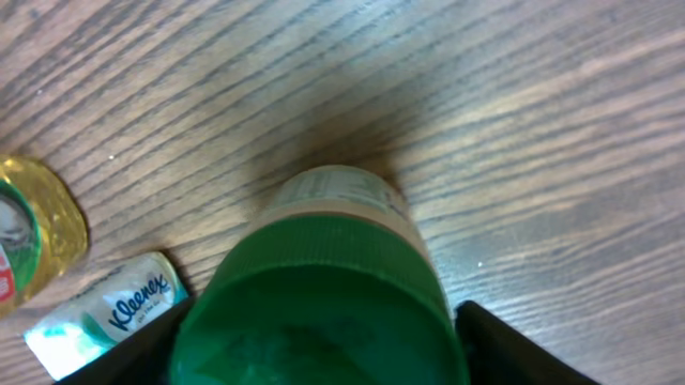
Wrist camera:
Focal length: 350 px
Query: Quick one: fingertip distance to the bottle seen at (44, 235) (inches)? Just the number.
Result: 5.0
